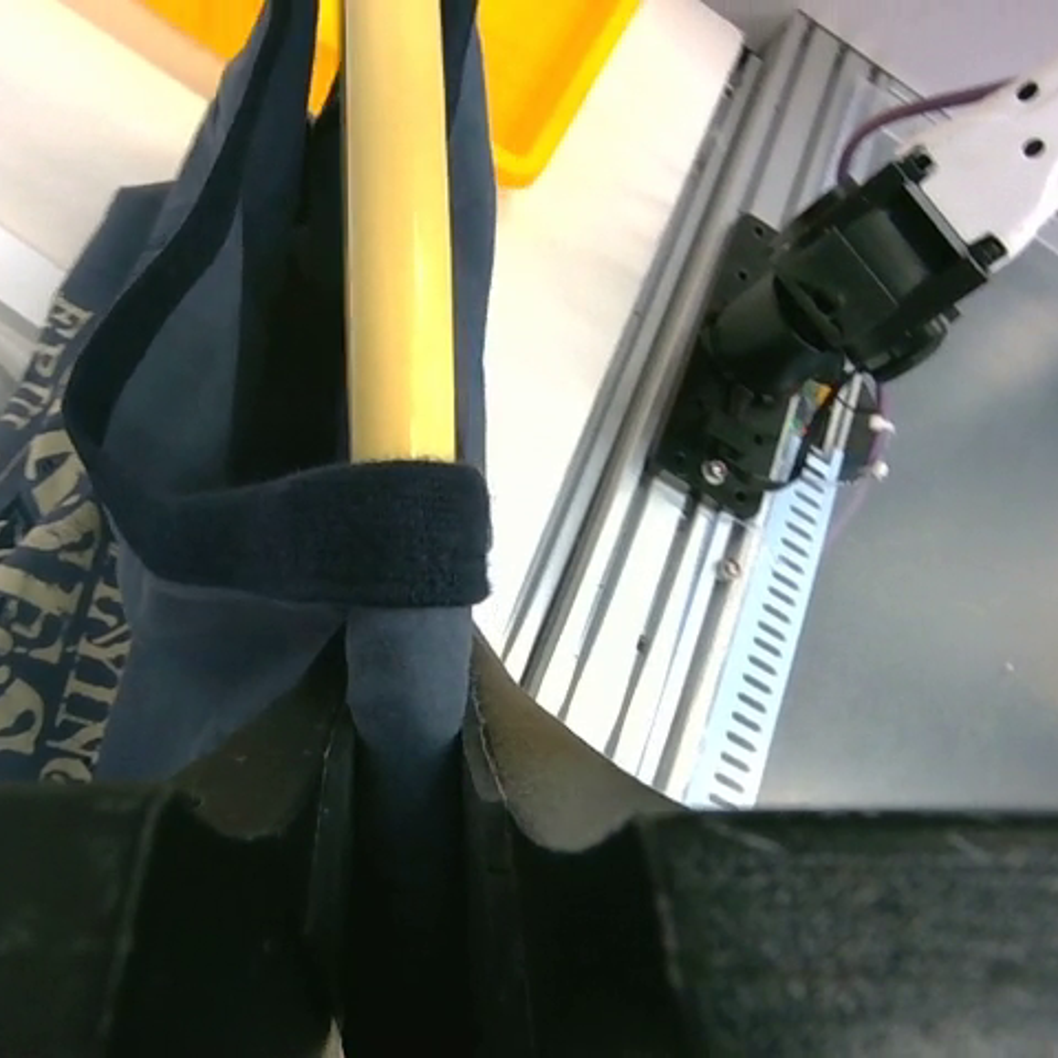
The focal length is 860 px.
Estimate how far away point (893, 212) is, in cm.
36.9
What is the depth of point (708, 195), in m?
0.56
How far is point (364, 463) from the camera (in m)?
0.10
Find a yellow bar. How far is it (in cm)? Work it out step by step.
Location: (395, 89)
Opposite edges: (347, 231), (448, 229)
Apparent size = sqrt((448 - 347)**2 + (231 - 229)**2) = 101 px
Actual size ~ 1.2 cm
Distance = focal length * actual size / apparent size = 860 * 1.2 / 101 = 10.2 cm
